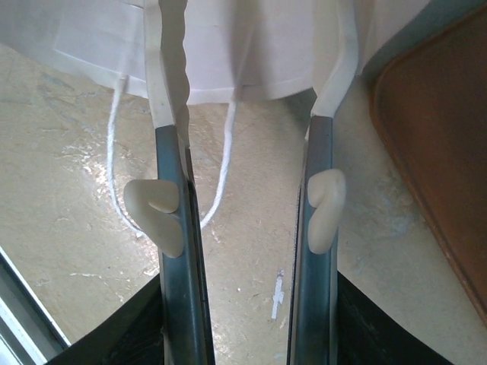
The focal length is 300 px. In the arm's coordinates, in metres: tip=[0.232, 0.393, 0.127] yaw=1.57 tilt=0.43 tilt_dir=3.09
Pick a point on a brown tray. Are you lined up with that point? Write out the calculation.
Brown tray: at (428, 103)
Where the gripper would land: (245, 217)
Error right in the image ≈ 0.126 m
Error up in the image ≈ 0.079 m
Image right, in the arm's axes = (cos(yaw), sin(yaw)) = (cos(1.57), sin(1.57)) = (0.001, 1.000)
Image up, in the arm's axes = (-sin(yaw), cos(yaw)) = (-1.000, 0.001)
Move = error right * image right + error up * image up = 0.126 * (0.001, 1.000) + 0.079 * (-1.000, 0.001) = (-0.079, 0.126) m
Target = tip + move = (0.232, 0.393) + (-0.079, 0.126) = (0.153, 0.519) m
Length of the move = sqrt((-0.079)^2 + 0.126^2) = 0.149 m
Lined up (within 0.02 m)? 0.149 >= 0.02, so no
